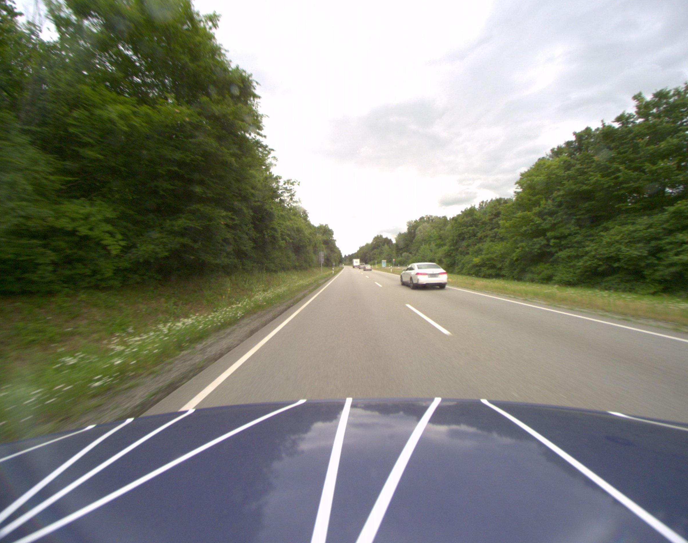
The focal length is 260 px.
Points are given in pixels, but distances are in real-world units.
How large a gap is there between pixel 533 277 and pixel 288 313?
22.1 meters

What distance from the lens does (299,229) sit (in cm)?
3214

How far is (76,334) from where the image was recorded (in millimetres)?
6024

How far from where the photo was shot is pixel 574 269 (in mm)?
18488

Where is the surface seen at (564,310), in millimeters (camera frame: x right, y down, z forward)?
(7087, 1257, 8315)

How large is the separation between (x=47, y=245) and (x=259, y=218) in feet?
41.9

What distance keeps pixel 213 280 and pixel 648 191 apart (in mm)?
25980

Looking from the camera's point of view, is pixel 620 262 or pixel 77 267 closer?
pixel 77 267

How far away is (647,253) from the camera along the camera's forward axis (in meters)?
14.0

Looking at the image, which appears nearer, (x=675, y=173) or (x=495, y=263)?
(x=675, y=173)

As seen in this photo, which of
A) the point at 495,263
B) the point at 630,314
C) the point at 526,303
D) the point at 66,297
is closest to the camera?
the point at 66,297

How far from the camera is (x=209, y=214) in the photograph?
8.99 m

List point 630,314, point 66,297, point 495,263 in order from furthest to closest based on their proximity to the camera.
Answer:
point 495,263 → point 630,314 → point 66,297

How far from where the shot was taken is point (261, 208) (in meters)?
17.7

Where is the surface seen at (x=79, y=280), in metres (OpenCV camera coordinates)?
(-7.32, 0.24, 7.43)

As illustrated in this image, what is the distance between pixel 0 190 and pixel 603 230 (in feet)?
90.0

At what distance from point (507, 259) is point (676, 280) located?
1369 centimetres

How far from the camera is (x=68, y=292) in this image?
7.00m

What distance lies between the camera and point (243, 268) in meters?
18.5

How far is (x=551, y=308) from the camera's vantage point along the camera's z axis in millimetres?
8450

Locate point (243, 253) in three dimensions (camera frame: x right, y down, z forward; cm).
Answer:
(-708, -124, 1856)

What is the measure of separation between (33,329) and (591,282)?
25.5m

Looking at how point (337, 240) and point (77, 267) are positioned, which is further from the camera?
point (337, 240)
